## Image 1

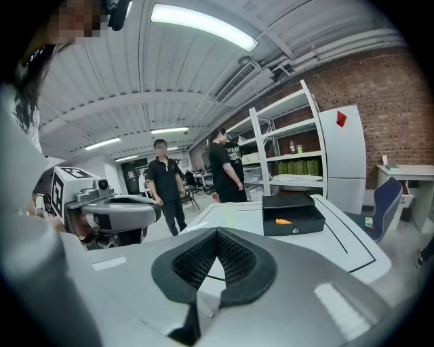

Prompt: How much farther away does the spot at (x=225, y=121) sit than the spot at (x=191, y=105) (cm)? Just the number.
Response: 77

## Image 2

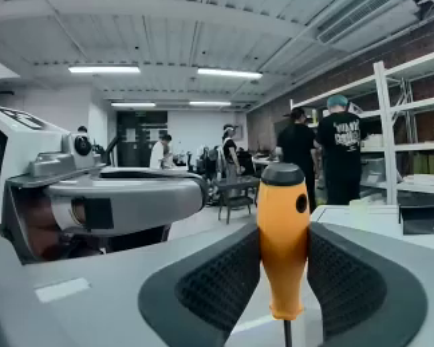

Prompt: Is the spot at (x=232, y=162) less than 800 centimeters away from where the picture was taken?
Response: yep

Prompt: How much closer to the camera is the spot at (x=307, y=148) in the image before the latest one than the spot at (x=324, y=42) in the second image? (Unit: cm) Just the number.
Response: 62

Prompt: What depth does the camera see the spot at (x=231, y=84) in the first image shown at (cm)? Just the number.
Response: 169

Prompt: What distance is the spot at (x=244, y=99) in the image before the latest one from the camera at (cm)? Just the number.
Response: 219

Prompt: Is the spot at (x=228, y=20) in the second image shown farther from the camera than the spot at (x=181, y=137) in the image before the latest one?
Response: nope

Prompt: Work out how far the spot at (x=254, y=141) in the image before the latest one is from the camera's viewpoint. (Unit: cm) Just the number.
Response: 205

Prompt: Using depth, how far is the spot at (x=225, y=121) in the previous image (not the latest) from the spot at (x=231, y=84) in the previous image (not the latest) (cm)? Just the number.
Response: 166

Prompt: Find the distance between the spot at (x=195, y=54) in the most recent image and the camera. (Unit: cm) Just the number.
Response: 342

